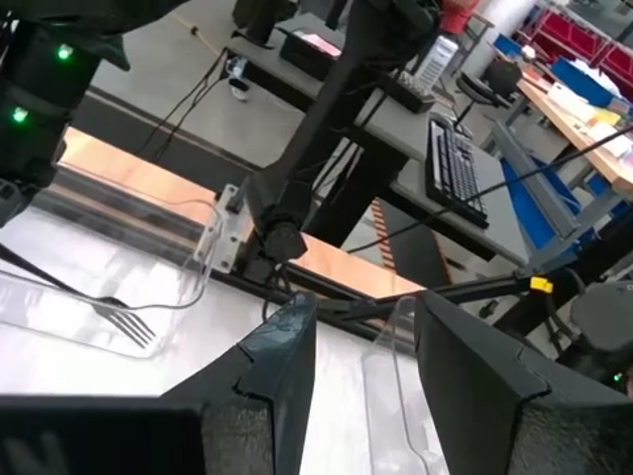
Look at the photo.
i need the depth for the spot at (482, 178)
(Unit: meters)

1.14 meters.

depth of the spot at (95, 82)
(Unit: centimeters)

229 centimeters.

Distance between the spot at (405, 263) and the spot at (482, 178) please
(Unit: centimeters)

132 centimeters.

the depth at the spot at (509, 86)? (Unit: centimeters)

397 centimeters.

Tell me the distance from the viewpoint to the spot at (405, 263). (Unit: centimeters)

242 centimeters.

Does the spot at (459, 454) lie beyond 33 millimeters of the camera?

Yes.

